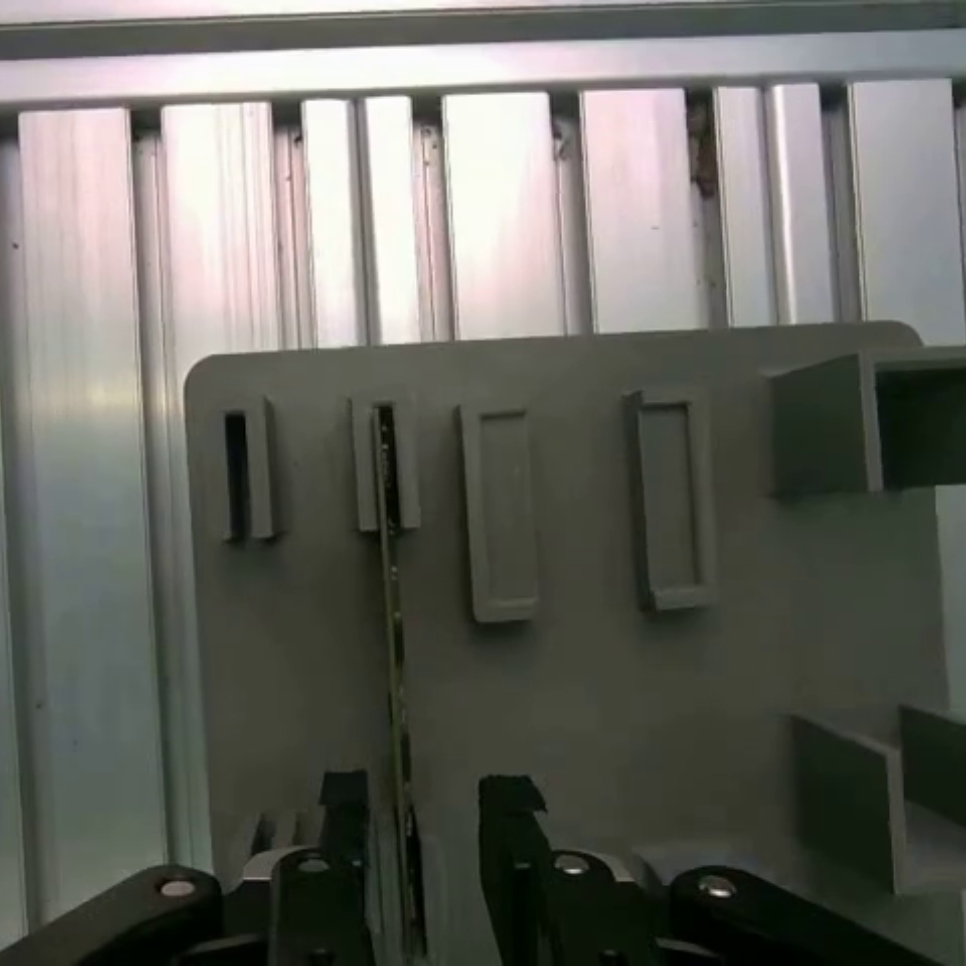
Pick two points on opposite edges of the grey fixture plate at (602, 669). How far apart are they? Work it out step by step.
Physical size ≈ 20.4 cm
Edges: (204, 671), (940, 641)
Size in pixels = √((940 - 204)² + (671 - 641)²) = 737 px
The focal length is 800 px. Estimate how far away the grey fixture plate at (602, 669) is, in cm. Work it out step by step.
Depth = focal length · physical size / size in pixels = 800 · 20.4 / 737 = 22.1 cm
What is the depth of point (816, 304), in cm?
22.8
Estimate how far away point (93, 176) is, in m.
0.22
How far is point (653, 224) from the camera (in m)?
0.23
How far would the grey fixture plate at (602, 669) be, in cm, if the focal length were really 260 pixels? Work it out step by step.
Depth = focal length · physical size / size in pixels = 260 · 20.4 / 737 = 7.2 cm
